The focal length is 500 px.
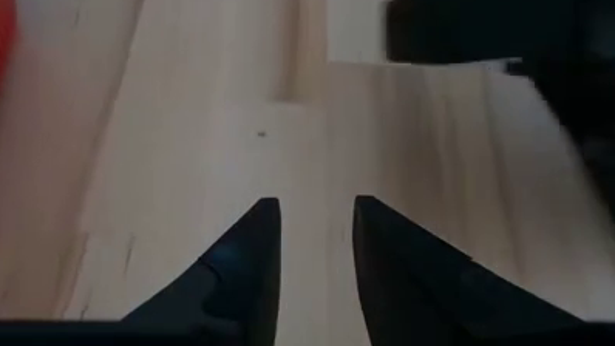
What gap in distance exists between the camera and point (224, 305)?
0.206ft

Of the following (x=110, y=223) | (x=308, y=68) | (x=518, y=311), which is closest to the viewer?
(x=518, y=311)

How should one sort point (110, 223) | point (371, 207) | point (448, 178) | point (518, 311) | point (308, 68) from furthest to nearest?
point (308, 68) > point (448, 178) > point (110, 223) > point (371, 207) > point (518, 311)

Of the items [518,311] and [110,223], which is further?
[110,223]

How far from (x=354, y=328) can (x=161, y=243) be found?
0.073 metres

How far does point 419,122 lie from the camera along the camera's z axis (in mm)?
218

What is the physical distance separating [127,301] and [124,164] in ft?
0.181

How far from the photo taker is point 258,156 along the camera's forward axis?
20.3 cm

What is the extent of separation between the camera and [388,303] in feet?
0.280

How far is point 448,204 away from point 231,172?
85mm

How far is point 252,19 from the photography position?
9.53 inches

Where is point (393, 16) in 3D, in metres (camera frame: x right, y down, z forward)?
(0.028, -0.052, 0.166)

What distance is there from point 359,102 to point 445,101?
39mm

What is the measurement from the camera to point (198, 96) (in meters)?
0.215

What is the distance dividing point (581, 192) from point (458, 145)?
50 millimetres

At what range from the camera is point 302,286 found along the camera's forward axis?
0.178 metres

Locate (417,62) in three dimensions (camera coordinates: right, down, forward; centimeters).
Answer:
(3.3, -3.4, 15.3)

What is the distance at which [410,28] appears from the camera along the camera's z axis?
14.9cm

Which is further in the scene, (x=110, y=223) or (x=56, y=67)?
(x=56, y=67)

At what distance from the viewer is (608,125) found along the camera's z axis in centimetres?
17.3

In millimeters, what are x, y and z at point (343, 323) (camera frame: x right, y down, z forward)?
(12, 50, 173)

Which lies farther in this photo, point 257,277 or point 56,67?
point 56,67
